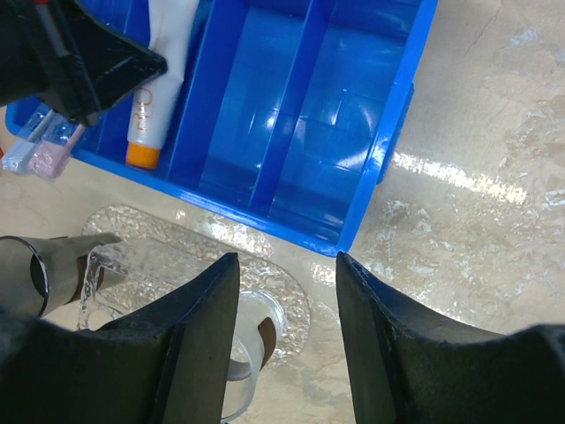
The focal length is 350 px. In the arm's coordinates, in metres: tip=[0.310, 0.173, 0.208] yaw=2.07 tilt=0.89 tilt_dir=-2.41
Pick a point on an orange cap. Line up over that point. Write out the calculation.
Orange cap: pixel (142, 156)
Where the gripper would land: (329, 238)
Gap right in the picture ≈ -0.171 m
Gap up in the picture ≈ 0.068 m
Picture right, in the arm's axes = (cos(yaw), sin(yaw)) = (cos(2.07), sin(2.07)) = (-0.479, 0.878)
Picture up, in the arm's axes = (-sin(yaw), cos(yaw)) = (-0.878, -0.479)
Move = gap right × picture right + gap up × picture up = -0.171 × (-0.479, 0.878) + 0.068 × (-0.878, -0.479) = (0.022, -0.183) m
New position = tip + move = (0.310, 0.173) + (0.022, -0.183) = (0.332, -0.010) m
Distance to move = √(0.022² + (-0.183)²) = 0.184 m
Lined up to begin with (within 0.02 m)? 0.184 ≥ 0.02, so no
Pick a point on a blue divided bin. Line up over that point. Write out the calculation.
Blue divided bin: pixel (293, 105)
Where the gripper would land: (329, 238)
Gap right in the picture ≈ -0.041 m
Gap up in the picture ≈ 0.113 m
Picture right, in the arm's axes = (cos(yaw), sin(yaw)) = (cos(2.07), sin(2.07)) = (-0.479, 0.878)
Picture up, in the arm's axes = (-sin(yaw), cos(yaw)) = (-0.878, -0.479)
Move = gap right × picture right + gap up × picture up = -0.041 × (-0.479, 0.878) + 0.113 × (-0.878, -0.479) = (-0.080, -0.090) m
New position = tip + move = (0.310, 0.173) + (-0.080, -0.090) = (0.230, 0.083) m
Distance to move = √((-0.080)² + (-0.090)²) = 0.120 m
Lined up to begin with (within 0.02 m)? 0.120 ≥ 0.02, so no
